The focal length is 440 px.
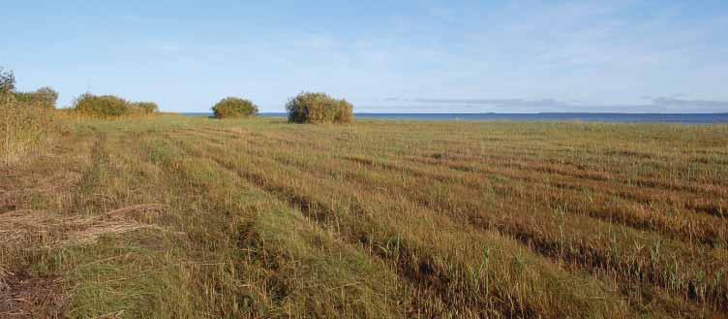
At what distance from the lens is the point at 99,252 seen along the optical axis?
14.0ft

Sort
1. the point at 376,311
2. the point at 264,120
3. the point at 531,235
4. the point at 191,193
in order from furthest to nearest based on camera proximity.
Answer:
1. the point at 264,120
2. the point at 191,193
3. the point at 531,235
4. the point at 376,311

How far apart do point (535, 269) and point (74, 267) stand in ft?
13.2

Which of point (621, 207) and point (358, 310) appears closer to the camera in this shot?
point (358, 310)

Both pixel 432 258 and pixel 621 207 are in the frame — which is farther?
pixel 621 207

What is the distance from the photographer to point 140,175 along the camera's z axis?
8.72m

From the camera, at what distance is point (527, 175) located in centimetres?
891

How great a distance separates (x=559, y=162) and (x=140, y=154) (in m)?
11.0

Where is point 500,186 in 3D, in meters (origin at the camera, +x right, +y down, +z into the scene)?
(2.36, 0.47, 7.66)

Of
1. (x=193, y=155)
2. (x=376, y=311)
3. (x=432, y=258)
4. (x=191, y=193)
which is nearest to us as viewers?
(x=376, y=311)

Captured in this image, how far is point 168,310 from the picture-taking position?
317 centimetres

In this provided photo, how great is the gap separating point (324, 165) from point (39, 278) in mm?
6950

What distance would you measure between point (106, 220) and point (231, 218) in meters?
1.47

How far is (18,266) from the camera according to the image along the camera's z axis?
13.1 feet

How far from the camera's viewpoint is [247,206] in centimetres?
593

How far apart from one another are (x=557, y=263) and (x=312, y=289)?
225 centimetres

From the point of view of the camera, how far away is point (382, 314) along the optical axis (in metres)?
3.10

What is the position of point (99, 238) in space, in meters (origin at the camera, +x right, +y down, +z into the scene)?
(-2.80, 0.83, 4.67)

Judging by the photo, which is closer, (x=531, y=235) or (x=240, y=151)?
(x=531, y=235)

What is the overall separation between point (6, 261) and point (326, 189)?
13.9 feet

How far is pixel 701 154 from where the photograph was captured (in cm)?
1168

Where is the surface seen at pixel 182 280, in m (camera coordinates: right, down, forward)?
(-1.49, 0.99, 3.61)

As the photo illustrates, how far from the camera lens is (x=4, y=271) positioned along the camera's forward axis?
3.79m
